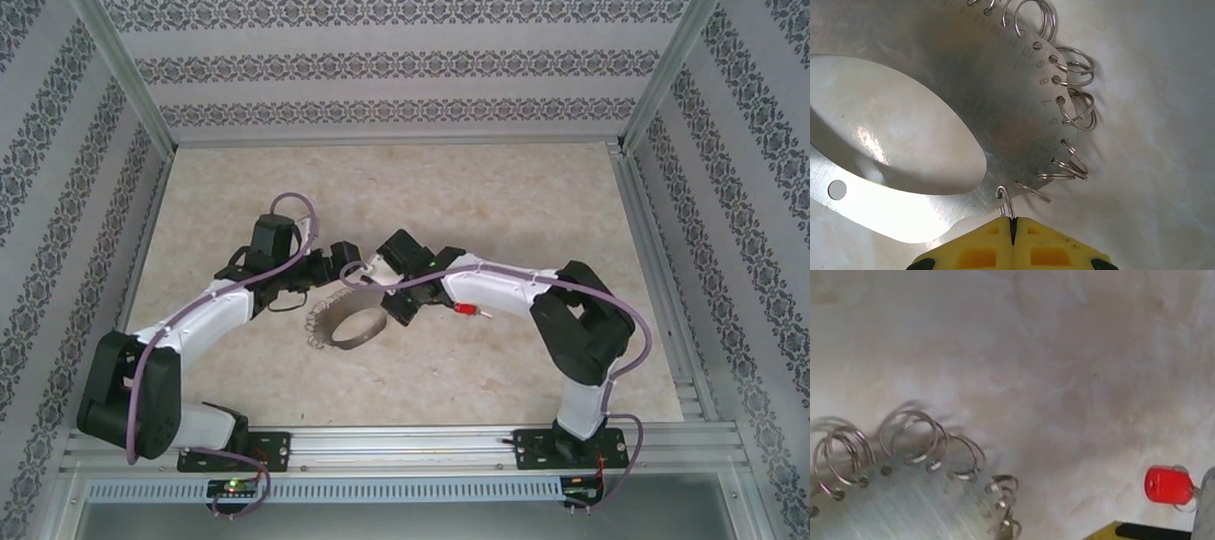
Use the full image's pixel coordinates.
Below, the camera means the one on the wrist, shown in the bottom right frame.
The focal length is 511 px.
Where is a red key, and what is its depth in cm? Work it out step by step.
Position in the image: (1165, 485)
Edge pixels: (1170, 467), (1170, 504)
Apparent size = 504 − 467 = 37 px
Real size ≈ 2.4 cm
Distance = focal length × real size / apparent size = 511 × 2.4 / 37 = 33.1 cm
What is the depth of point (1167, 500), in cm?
33.2
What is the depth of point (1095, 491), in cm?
28.9
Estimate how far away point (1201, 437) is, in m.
0.375
